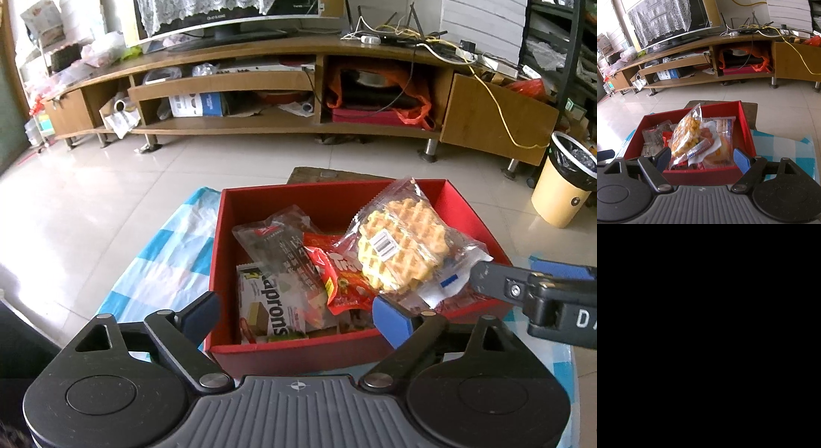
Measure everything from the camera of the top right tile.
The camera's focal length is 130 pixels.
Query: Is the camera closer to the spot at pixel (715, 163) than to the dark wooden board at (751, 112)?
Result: yes
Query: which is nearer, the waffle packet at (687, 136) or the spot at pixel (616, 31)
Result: waffle packet at (687, 136)
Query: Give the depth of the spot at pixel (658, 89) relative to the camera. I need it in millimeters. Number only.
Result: 1294
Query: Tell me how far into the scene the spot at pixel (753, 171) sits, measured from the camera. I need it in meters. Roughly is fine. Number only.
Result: 0.07
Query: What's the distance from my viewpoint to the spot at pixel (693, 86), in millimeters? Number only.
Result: 1136
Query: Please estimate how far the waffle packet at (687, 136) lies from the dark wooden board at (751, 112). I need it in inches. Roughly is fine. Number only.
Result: 11
